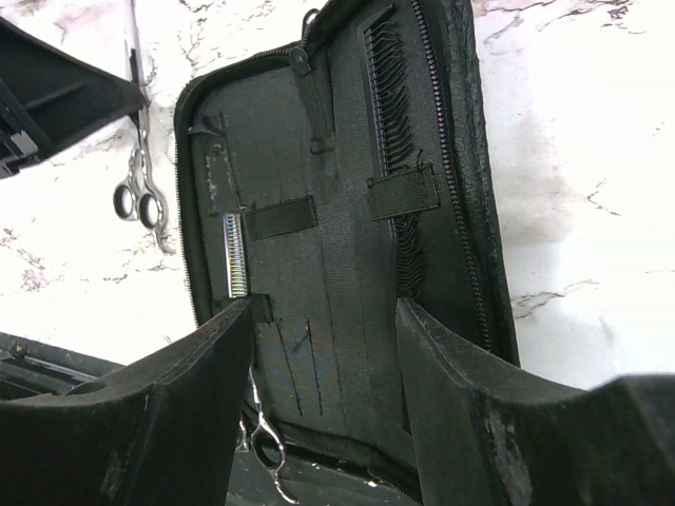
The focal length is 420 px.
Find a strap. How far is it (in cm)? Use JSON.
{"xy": [406, 192], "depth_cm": 16.9}
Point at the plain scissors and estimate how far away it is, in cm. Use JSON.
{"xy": [139, 199], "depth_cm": 28.3}
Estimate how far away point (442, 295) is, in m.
0.16
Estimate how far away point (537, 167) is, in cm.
16.6
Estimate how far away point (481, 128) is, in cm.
14.5
